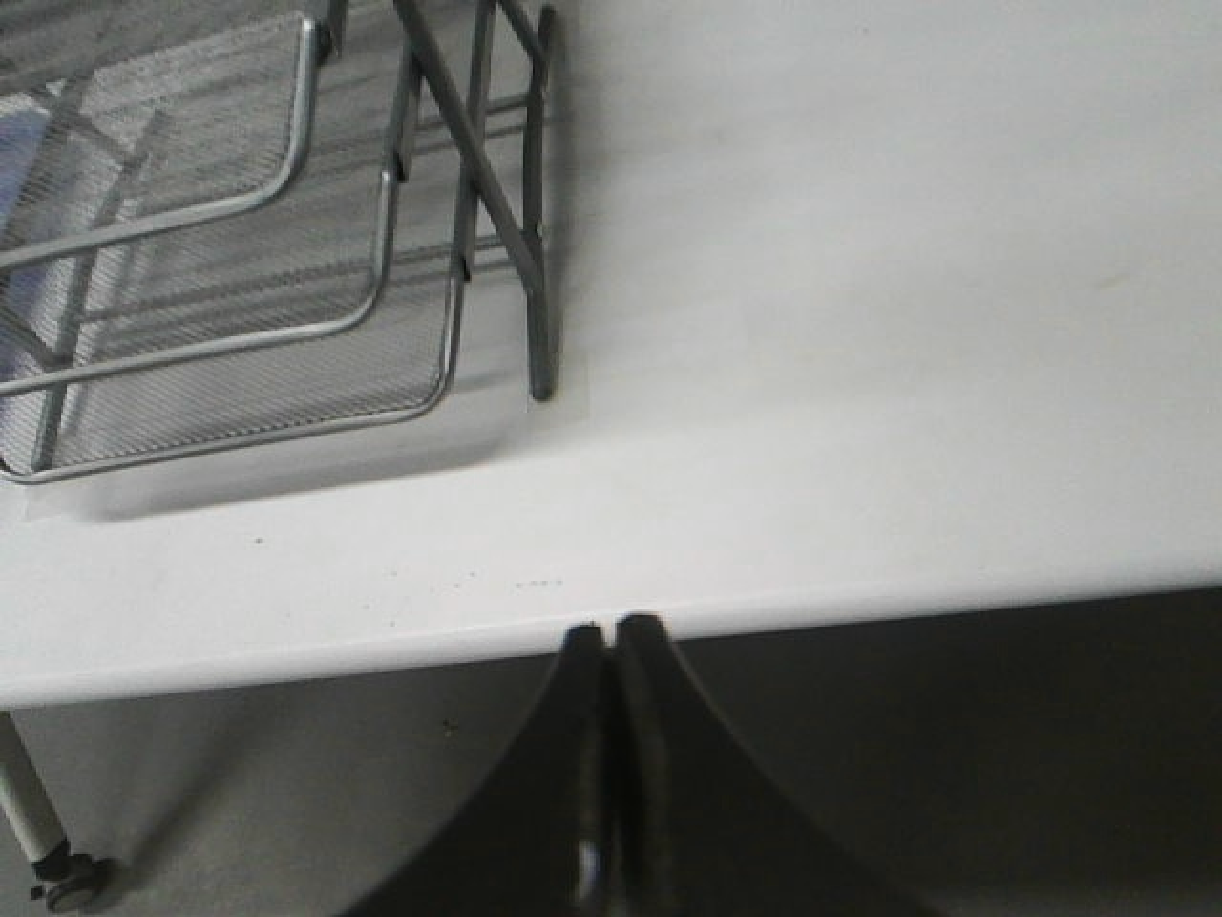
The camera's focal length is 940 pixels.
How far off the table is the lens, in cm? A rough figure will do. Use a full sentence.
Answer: The lens's height over the table is 35 centimetres.
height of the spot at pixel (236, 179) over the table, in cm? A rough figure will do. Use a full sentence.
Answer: Relative to the table, the height of the spot at pixel (236, 179) is 16 centimetres.
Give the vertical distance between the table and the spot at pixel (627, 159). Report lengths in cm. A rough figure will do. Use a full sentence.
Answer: Relative to the table, the height of the spot at pixel (627, 159) is 0 centimetres.
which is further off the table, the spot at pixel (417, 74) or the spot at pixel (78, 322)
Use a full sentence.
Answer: Of the spot at pixel (417, 74) and the spot at pixel (78, 322), the spot at pixel (417, 74) is higher.
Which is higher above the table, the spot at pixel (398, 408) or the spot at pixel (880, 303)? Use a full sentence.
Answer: The one that's higher is the spot at pixel (398, 408).
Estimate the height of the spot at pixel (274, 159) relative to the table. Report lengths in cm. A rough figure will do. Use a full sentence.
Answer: The spot at pixel (274, 159) is 17 centimetres above the table.
